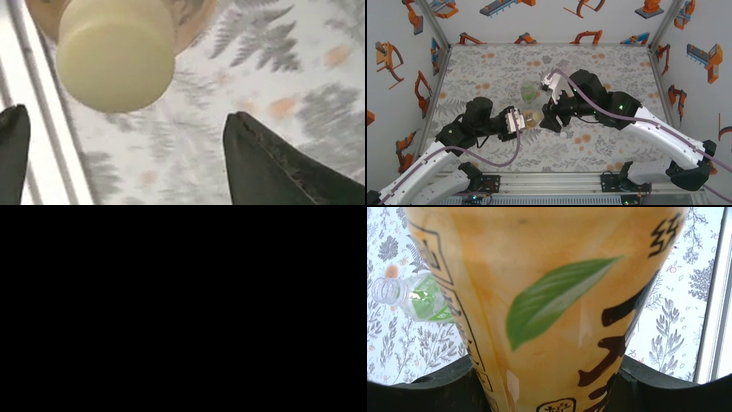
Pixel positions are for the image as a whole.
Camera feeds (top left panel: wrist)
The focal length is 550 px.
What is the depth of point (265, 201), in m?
0.10
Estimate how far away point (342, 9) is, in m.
0.43
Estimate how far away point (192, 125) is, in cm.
44.0
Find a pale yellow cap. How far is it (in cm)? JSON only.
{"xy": [118, 48], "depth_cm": 13.9}
